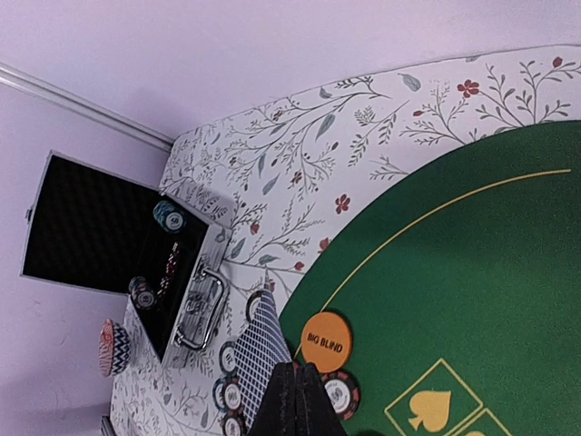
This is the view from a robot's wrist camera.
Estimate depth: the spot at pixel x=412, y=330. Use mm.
Estimated at 185 millimetres.
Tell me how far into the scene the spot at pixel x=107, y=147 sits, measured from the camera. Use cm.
Estimated at 59.8 centimetres.
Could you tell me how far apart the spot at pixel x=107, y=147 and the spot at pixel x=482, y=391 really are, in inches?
Around 29.3 inches, point to point.
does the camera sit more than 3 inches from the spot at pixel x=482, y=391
yep
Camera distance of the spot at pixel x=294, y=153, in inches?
The camera is 13.0 inches from the spot at pixel x=294, y=153.
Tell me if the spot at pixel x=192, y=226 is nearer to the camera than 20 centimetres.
nope
